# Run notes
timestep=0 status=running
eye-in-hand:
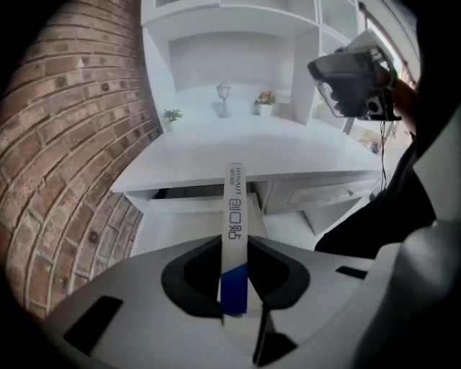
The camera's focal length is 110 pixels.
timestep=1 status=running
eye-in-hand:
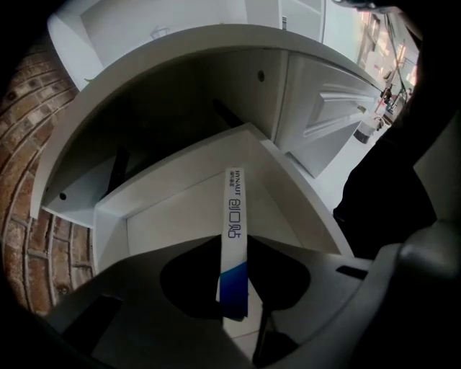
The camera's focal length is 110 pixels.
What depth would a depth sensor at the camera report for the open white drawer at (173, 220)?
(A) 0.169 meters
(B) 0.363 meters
(A)
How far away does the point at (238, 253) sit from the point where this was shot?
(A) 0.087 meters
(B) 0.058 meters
(A)
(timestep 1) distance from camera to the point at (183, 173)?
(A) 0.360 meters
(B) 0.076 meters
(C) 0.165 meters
(C)
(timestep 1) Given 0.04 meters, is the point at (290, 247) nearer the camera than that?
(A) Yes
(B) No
(B)
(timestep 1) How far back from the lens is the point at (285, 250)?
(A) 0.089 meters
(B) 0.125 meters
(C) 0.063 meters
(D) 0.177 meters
(C)
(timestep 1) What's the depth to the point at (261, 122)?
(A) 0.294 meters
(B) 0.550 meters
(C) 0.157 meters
(C)
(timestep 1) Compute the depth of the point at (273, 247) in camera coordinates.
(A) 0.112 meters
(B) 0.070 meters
(B)
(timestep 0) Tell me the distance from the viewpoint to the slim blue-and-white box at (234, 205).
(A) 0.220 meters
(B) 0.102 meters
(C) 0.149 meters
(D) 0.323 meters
(B)
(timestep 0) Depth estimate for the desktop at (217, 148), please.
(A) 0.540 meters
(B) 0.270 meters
(B)
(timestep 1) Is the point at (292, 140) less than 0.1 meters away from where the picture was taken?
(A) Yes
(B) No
(B)
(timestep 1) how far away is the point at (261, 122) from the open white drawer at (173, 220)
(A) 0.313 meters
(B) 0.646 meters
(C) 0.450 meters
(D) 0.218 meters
(D)
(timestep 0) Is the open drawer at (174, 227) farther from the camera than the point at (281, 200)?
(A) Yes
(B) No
(A)
